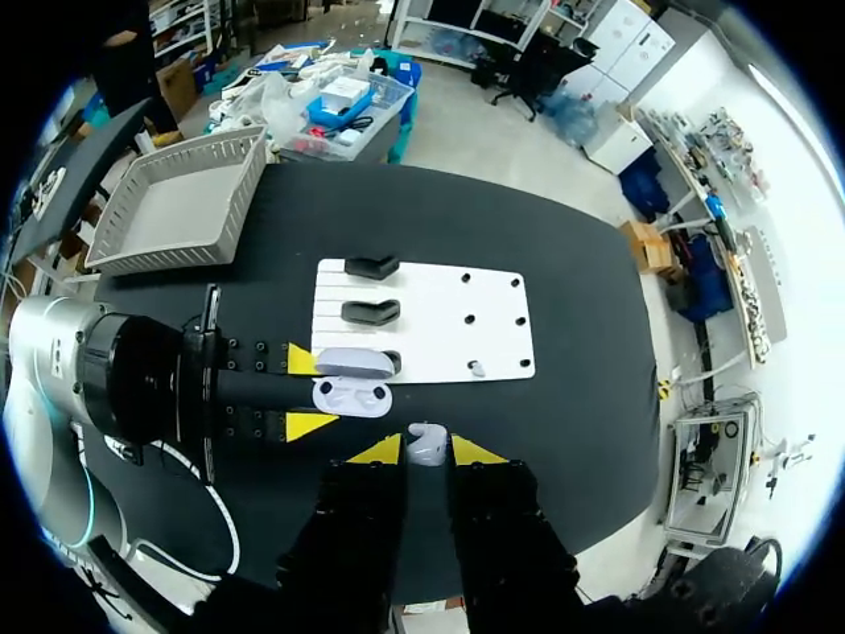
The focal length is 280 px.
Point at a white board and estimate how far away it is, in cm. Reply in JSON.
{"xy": [432, 336], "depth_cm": 35.5}
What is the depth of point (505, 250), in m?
0.428
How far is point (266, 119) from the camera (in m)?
0.571
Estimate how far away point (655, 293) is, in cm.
171.9
